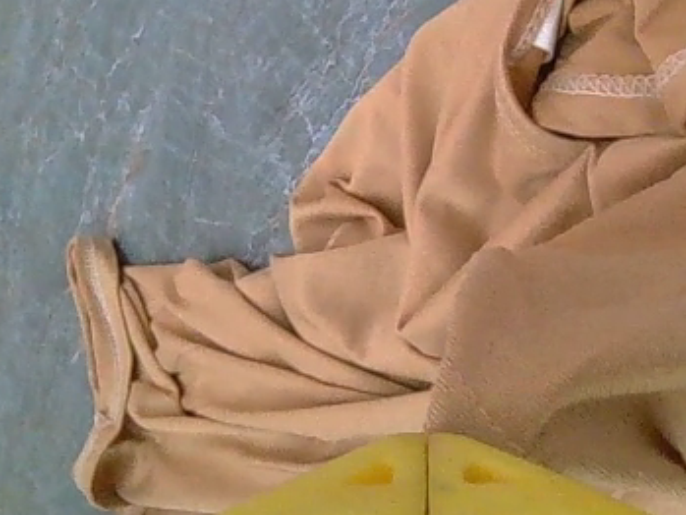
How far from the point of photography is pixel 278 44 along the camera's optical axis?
1.068 ft

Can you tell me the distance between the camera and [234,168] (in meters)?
0.36

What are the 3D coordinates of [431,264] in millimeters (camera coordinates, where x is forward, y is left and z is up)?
(252, -29, -2)

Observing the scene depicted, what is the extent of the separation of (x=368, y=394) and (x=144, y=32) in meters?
0.22

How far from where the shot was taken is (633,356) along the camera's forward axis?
0.351 ft

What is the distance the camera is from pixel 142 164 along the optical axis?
414mm

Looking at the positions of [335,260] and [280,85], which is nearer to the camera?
[335,260]

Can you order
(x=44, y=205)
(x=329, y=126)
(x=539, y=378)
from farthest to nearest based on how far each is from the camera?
(x=44, y=205) > (x=329, y=126) > (x=539, y=378)

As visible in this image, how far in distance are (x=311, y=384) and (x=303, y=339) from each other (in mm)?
19

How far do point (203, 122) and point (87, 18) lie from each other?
0.11 m

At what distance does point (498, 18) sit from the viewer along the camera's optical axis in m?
0.21

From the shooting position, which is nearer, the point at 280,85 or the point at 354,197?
the point at 354,197

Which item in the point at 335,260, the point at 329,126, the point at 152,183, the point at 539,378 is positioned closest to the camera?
the point at 539,378

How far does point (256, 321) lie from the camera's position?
337 millimetres

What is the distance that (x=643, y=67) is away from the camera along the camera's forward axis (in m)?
0.18

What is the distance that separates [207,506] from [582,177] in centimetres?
26.7

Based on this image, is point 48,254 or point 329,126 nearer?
point 329,126

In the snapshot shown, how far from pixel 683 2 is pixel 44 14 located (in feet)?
1.28

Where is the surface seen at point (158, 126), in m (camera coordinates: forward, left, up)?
(0.398, 0.093, 0.067)

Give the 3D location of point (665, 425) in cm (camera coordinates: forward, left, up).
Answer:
(12.7, -5.4, -2.8)

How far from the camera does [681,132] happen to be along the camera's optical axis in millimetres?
168

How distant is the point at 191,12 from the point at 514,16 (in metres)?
0.21

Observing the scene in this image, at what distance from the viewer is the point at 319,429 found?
307 mm
